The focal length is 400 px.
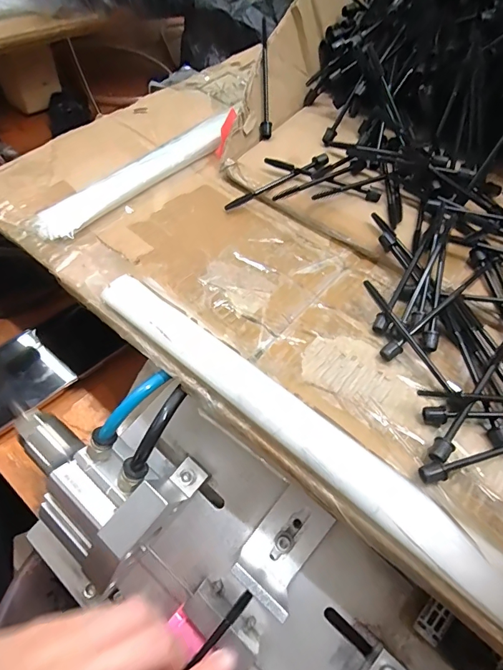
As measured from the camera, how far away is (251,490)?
286 mm

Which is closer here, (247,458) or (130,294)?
(130,294)

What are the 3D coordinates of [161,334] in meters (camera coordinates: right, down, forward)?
(-0.055, 0.000, 0.244)

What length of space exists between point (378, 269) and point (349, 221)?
0.048 metres

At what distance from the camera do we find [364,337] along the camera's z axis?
26.8 cm

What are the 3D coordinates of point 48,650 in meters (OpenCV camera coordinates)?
(-0.091, 0.142, 0.179)

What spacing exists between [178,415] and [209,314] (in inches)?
3.46

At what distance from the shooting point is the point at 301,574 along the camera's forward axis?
0.266 m

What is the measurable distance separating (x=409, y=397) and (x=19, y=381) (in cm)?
32.0

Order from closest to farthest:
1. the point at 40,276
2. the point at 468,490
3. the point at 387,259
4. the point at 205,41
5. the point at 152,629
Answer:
1. the point at 152,629
2. the point at 468,490
3. the point at 387,259
4. the point at 40,276
5. the point at 205,41

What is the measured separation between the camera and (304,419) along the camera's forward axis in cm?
21.9

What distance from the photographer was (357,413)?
23.6 cm

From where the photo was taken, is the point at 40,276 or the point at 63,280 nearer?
the point at 63,280

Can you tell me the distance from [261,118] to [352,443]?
0.304 metres

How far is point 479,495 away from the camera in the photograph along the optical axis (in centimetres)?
21.4

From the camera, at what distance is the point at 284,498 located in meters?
0.278

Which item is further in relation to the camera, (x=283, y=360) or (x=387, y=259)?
(x=387, y=259)

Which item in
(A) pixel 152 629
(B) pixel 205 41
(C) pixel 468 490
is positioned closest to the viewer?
(A) pixel 152 629

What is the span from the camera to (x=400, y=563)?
19.8cm

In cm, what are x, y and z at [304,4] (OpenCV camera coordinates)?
(4.9, -30.3, 36.6)

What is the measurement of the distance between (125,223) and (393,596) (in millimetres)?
324

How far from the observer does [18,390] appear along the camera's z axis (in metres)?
0.349

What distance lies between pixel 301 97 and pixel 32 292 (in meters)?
0.340
